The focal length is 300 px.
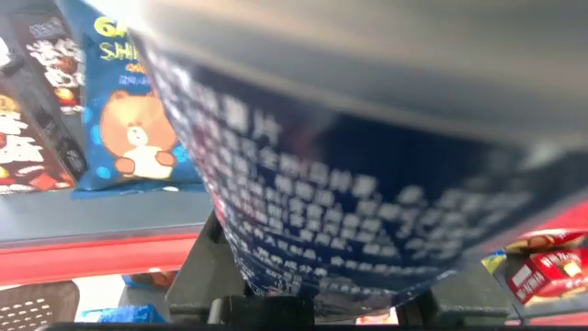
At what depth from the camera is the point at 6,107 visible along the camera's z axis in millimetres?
275

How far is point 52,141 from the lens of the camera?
0.320 meters

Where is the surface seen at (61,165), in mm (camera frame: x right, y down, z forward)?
(-265, -5, 334)

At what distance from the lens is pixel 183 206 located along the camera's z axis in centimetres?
33.3

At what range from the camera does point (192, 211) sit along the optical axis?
0.329 m

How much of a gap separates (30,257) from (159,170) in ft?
0.482

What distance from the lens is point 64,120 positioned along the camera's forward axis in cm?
33.9

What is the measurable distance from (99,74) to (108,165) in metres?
0.091

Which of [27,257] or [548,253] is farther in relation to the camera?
[548,253]

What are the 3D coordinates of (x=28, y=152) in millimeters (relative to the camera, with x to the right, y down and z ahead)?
(-283, -19, 313)

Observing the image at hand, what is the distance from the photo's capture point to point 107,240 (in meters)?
0.302

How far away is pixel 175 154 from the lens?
30.6 cm

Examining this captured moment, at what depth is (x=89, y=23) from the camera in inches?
11.49

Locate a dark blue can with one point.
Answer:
(349, 184)

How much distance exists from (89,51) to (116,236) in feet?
0.619

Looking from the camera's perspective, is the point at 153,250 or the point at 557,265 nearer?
the point at 153,250

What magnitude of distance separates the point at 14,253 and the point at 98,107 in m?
0.162

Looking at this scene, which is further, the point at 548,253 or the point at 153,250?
the point at 548,253

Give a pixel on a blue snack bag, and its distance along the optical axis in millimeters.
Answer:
(139, 119), 292 millimeters
